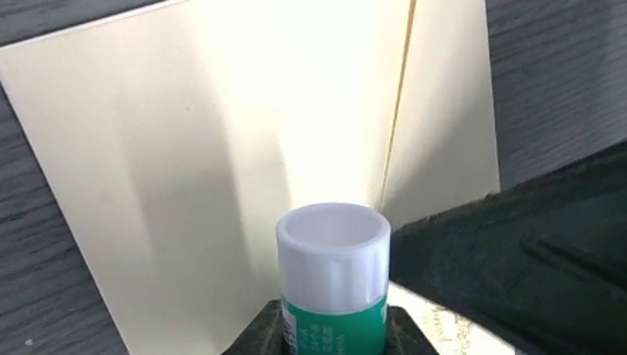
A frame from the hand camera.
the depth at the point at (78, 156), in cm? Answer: 11.8cm
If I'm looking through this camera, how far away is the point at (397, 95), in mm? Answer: 151mm
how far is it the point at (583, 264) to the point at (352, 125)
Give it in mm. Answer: 61mm
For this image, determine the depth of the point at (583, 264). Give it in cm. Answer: 13.1cm
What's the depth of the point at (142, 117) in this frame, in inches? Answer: 4.8in
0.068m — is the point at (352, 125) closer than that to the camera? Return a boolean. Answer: false
